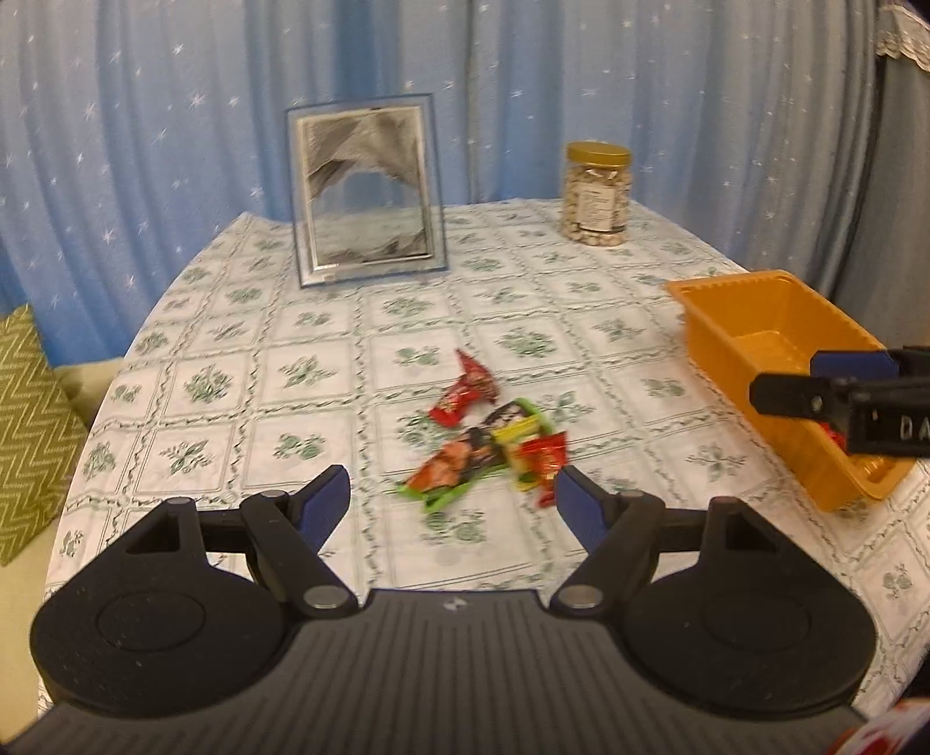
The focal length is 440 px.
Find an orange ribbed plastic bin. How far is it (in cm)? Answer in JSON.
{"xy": [739, 314], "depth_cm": 38.4}
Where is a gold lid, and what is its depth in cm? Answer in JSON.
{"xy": [598, 155], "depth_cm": 50.7}
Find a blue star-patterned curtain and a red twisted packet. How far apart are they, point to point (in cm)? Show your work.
Blue star-patterned curtain: pixel (146, 117), depth ≈ 53.5 cm
Red twisted packet: pixel (468, 389), depth ≈ 32.1 cm
Offset across the image ≈ 73.0 cm
Depth offset = 53.5 - 32.1 = 21.4 cm
Total distance = √(offset across the image² + depth offset²) = √(73.0² + 21.4²) = 76.1 cm
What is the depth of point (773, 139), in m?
0.828
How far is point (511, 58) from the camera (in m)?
0.646
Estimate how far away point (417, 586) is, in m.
0.220
